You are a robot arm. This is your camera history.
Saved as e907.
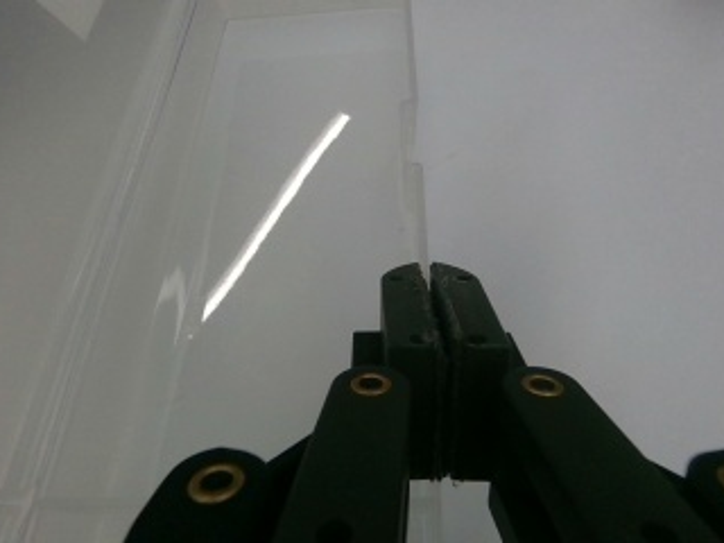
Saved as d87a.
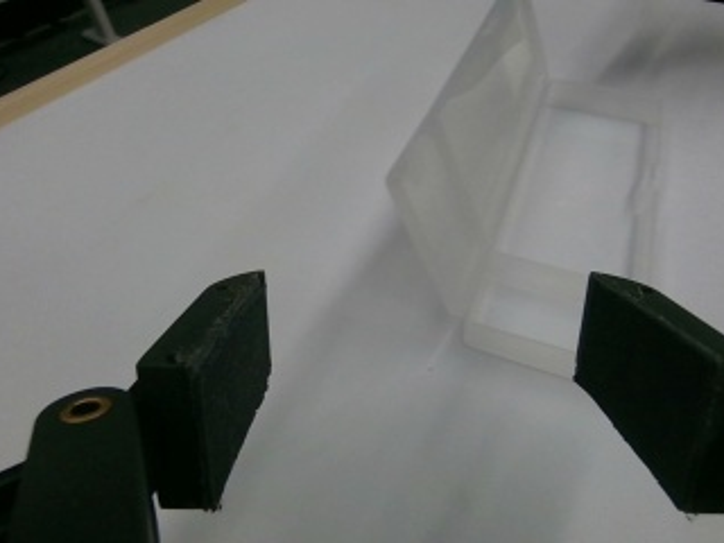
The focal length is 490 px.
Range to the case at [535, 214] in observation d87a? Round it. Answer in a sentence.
The estimated depth of the case at [535, 214] in observation d87a from the camera is 27 centimetres.
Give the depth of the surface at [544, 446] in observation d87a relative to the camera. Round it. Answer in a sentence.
The estimated depth of the surface at [544, 446] in observation d87a from the camera is 19 centimetres.
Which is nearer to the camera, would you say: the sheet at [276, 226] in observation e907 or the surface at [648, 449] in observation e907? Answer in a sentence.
Of the sheet at [276, 226] in observation e907 and the surface at [648, 449] in observation e907, nearest the camera position is the surface at [648, 449] in observation e907.
